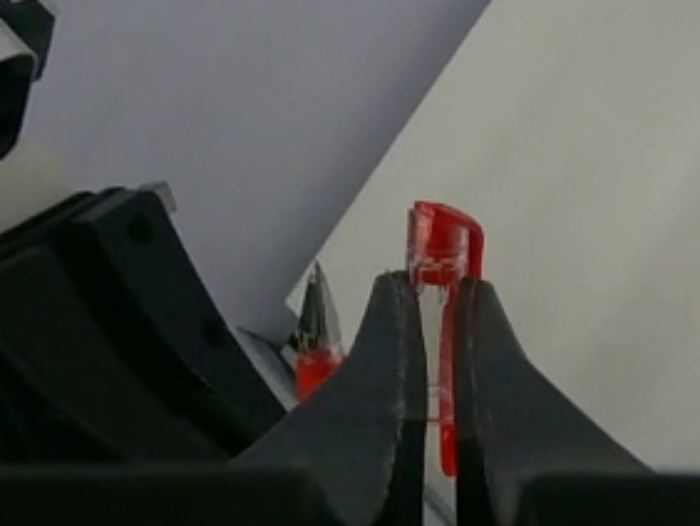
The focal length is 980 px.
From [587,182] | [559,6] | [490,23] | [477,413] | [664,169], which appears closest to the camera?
[477,413]

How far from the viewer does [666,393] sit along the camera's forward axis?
0.462 metres

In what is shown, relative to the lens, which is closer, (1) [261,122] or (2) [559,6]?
(2) [559,6]

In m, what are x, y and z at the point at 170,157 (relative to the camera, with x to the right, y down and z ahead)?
(-0.128, -0.077, 0.712)

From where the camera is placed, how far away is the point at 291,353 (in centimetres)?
75.8

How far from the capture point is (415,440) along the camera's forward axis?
8.9 cm

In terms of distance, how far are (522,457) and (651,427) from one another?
407 mm

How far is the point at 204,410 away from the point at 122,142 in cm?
47.4

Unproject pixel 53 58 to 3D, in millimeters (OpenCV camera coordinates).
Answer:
(-194, -135, 652)

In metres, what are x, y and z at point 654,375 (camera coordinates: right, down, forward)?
(0.150, 0.056, 0.472)

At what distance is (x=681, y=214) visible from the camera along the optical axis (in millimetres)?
501

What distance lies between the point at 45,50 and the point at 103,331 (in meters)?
0.069

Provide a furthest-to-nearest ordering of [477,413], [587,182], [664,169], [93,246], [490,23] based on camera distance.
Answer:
[490,23], [587,182], [664,169], [93,246], [477,413]

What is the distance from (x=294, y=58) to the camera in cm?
71.9

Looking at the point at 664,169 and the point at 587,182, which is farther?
the point at 587,182

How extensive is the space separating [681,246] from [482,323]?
402 mm

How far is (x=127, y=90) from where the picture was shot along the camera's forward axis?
68.1 cm

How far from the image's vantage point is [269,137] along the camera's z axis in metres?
0.737

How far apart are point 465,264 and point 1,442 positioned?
141 mm

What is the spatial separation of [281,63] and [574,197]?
26.0cm

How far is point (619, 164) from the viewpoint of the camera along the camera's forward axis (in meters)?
0.553

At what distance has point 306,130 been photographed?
746 mm

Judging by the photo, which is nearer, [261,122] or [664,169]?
[664,169]
